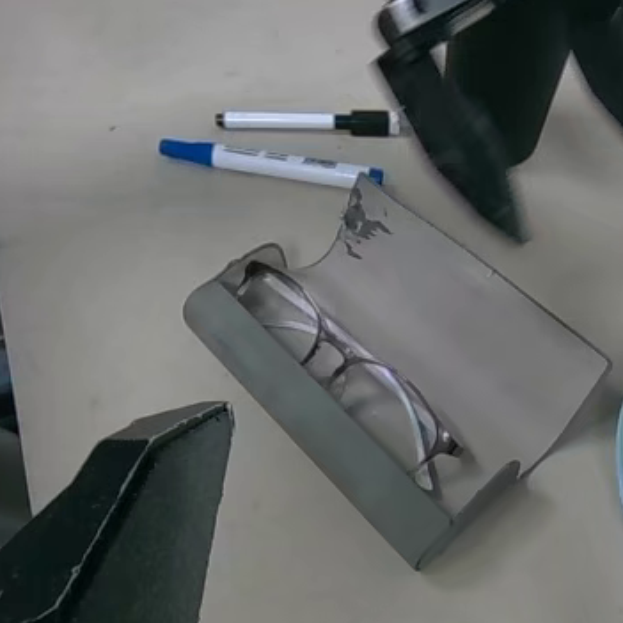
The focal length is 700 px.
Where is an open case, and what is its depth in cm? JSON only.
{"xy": [497, 343], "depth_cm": 31.9}
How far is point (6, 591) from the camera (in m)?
0.06
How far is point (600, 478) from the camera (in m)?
0.29
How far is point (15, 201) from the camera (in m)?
0.37
